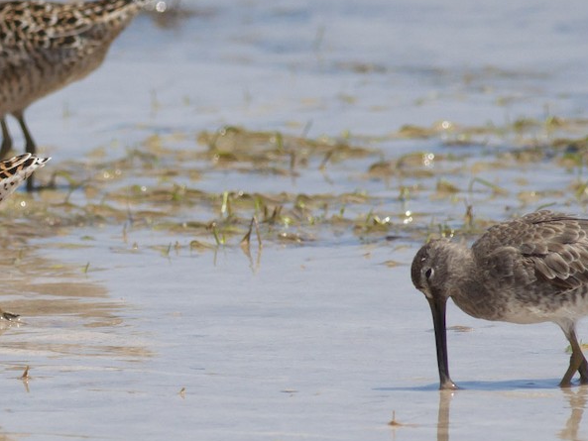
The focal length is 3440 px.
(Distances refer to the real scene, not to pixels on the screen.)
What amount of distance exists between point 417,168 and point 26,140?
255 centimetres

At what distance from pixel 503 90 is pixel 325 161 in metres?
4.76

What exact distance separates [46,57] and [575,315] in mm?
9426

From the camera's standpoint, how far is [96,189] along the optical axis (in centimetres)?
1935

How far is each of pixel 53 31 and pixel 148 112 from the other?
9.28 ft

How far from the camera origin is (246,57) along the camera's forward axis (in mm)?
27894

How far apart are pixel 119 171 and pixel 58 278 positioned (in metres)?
4.83

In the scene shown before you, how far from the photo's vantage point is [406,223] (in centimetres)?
1735

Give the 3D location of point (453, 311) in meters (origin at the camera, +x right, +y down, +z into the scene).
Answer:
(0.64, 0.36, 13.75)

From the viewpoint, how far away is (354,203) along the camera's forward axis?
18.4 m

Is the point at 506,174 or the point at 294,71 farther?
the point at 294,71

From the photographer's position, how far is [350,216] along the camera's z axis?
17.8 m

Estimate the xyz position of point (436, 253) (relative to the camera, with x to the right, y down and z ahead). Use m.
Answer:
(0.49, 0.11, 11.73)

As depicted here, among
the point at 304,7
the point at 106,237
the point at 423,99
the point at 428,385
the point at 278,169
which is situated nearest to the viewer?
the point at 428,385

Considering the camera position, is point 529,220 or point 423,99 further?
point 423,99

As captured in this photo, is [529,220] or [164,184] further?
[164,184]

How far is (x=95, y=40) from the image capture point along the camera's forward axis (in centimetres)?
2125

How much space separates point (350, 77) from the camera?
85.7 feet

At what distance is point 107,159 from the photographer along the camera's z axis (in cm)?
2093

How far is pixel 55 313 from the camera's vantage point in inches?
546

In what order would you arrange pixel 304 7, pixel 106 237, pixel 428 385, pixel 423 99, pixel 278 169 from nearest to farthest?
pixel 428 385 → pixel 106 237 → pixel 278 169 → pixel 423 99 → pixel 304 7

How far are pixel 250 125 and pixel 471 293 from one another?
10.8m

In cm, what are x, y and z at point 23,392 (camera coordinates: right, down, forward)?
(-88, 56, 1115)
